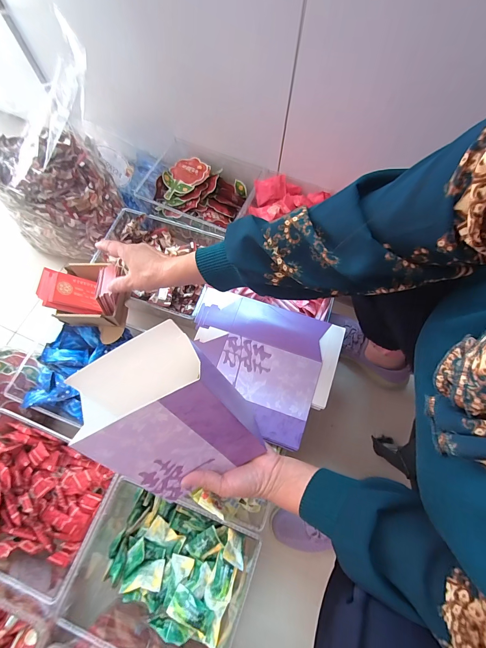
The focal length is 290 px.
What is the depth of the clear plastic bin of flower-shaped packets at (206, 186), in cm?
73.2
